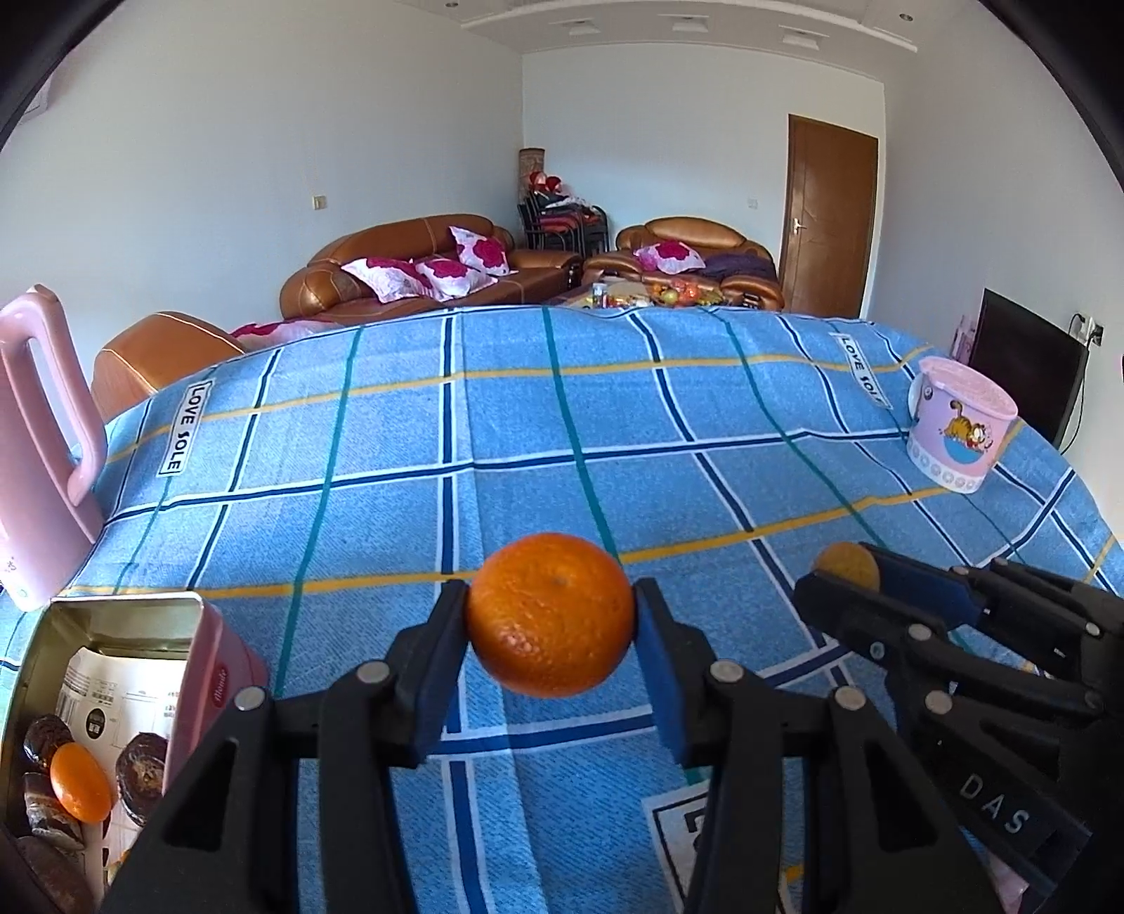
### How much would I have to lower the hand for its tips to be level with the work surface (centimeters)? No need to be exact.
~4cm

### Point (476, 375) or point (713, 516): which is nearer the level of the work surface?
point (713, 516)

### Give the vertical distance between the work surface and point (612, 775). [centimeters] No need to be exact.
~0cm

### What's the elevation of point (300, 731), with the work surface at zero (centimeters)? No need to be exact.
~8cm

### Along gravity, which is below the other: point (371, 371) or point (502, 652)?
point (371, 371)

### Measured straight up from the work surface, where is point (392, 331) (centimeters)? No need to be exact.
~5cm

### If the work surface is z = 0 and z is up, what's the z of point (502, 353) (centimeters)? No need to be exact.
~4cm

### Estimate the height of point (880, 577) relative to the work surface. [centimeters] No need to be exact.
~5cm

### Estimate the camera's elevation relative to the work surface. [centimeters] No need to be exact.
~15cm

